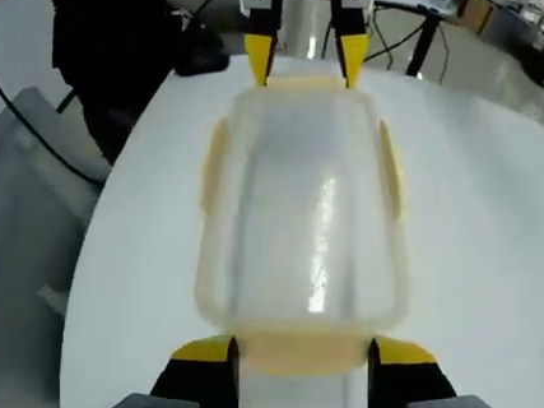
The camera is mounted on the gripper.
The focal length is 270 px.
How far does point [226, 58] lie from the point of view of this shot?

0.422 m

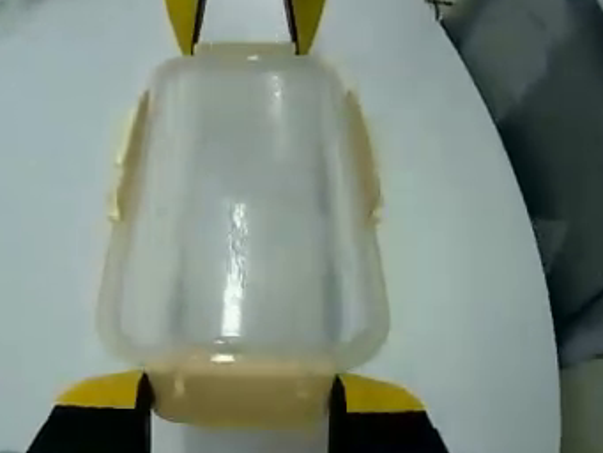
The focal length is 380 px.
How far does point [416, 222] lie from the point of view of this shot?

0.288 m

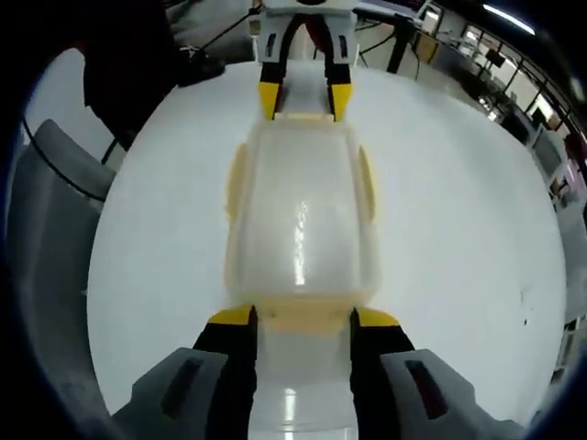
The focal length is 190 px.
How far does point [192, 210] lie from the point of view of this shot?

0.150 m

